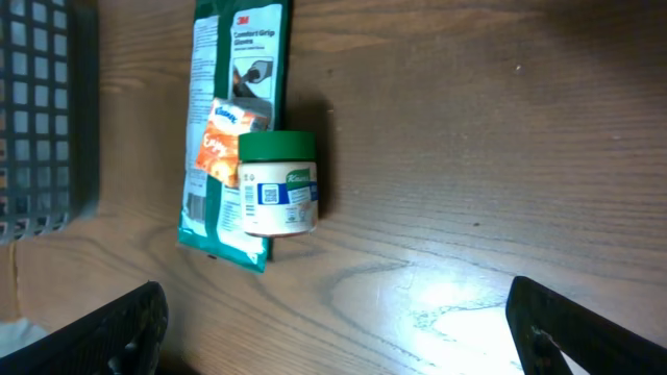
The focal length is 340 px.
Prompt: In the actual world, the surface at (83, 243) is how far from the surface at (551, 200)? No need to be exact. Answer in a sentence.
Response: The direct distance between the surface at (83, 243) and the surface at (551, 200) works out to 67 cm.

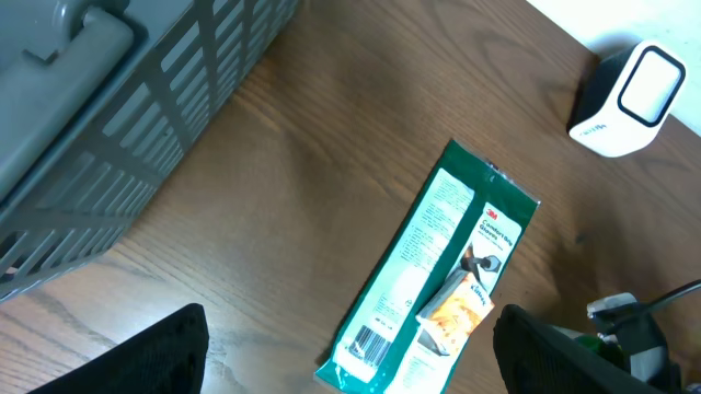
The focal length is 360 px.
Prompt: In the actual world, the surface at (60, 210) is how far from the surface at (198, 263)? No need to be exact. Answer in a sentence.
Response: The direct distance between the surface at (60, 210) and the surface at (198, 263) works out to 20 cm.

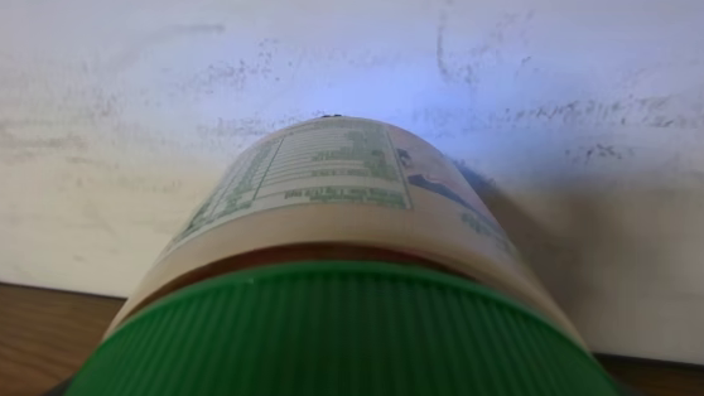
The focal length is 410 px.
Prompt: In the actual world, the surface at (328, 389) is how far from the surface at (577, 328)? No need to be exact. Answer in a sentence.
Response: The direct distance between the surface at (328, 389) and the surface at (577, 328) works out to 19 cm.

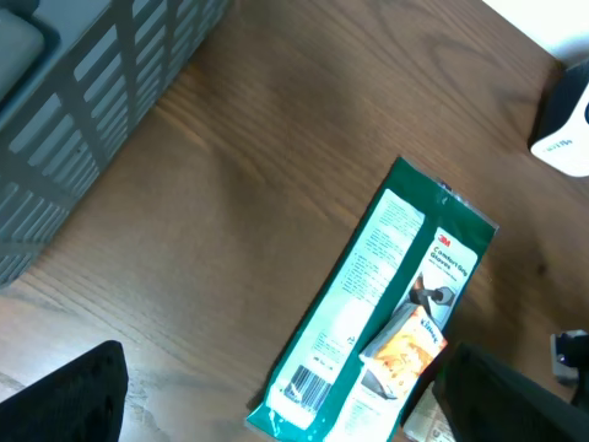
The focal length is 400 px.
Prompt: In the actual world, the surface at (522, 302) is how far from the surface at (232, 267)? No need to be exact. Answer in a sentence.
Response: The direct distance between the surface at (522, 302) and the surface at (232, 267) works out to 34 cm.

